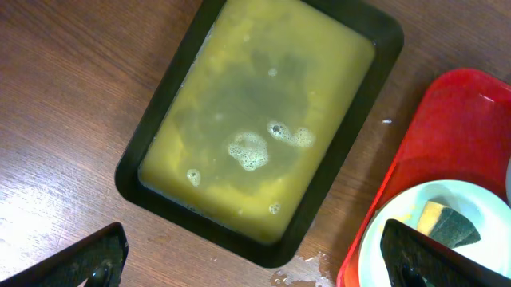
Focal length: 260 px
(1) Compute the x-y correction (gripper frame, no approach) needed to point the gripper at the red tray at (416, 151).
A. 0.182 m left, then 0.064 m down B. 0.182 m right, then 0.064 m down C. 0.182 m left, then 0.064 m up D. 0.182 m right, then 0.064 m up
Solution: B.
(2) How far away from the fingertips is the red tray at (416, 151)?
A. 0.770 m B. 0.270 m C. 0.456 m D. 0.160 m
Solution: B.
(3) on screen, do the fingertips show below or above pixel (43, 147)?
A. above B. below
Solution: B.
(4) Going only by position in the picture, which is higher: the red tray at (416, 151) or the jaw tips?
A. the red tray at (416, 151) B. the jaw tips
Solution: A.
